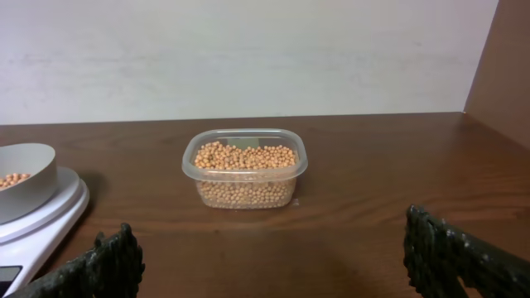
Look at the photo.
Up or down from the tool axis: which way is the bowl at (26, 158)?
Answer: It's down in the gripper's frame.
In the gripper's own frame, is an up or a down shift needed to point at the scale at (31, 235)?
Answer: You'd move down.
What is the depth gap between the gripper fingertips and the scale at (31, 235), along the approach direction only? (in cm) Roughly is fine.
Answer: The scale at (31, 235): 16 cm.
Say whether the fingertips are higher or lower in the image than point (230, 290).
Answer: The fingertips are higher in the image.
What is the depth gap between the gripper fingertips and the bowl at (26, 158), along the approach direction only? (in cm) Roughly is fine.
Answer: The bowl at (26, 158): 25 cm.
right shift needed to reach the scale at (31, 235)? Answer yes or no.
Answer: No.
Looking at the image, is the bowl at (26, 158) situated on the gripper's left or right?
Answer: Going by the photo, left.
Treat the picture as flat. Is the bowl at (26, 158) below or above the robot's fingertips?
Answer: The bowl at (26, 158) appears above the robot's fingertips in the picture.
